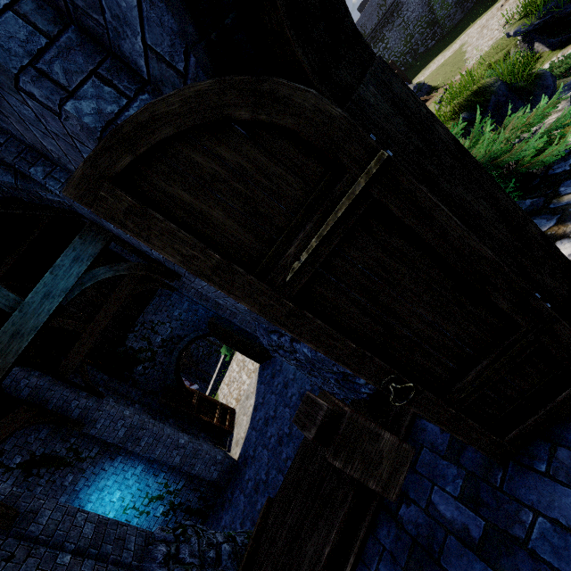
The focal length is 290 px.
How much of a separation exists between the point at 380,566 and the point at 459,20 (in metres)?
52.3

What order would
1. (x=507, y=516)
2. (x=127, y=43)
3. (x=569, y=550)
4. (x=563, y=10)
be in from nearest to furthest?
(x=127, y=43) < (x=569, y=550) < (x=507, y=516) < (x=563, y=10)

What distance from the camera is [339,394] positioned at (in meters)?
6.03

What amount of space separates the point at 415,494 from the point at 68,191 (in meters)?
2.74

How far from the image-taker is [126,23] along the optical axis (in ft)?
3.76

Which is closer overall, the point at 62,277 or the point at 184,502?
the point at 62,277

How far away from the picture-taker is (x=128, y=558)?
15.6 feet

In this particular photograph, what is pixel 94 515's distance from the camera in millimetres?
5180

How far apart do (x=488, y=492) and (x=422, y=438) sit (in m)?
0.55

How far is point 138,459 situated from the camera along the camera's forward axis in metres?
9.64

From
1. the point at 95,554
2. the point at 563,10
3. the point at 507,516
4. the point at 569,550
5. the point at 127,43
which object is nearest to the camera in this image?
the point at 127,43

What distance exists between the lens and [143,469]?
9.67 meters

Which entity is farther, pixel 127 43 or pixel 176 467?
pixel 176 467

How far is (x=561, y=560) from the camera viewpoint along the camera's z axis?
1.37m

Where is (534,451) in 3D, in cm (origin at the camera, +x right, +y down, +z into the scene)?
(146, 97, 167)

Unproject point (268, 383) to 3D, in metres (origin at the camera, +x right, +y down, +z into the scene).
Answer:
(-0.76, 4.26, 12.44)

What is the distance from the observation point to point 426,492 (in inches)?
79.7

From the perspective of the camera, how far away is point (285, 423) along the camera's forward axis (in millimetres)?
9547

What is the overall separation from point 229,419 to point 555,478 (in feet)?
43.0

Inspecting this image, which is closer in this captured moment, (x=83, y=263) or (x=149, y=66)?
(x=149, y=66)

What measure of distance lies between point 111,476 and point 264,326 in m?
8.53

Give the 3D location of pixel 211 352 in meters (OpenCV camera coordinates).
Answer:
(-9.10, 8.23, 34.88)

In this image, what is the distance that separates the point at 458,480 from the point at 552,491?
51cm
